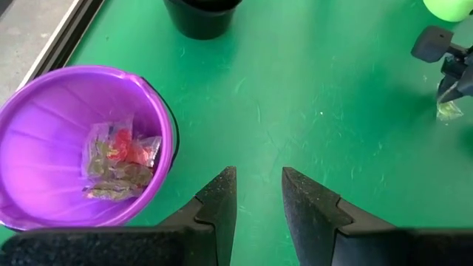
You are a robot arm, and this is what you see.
If I'm looking into the lens and want the black cup at (202,24) moved next to the purple cup at (84,95), do I move it to my right or left? -> Right.
Would the purple cup at (84,95) appear on the right or left if this photo were shown mirrored? -> Right.
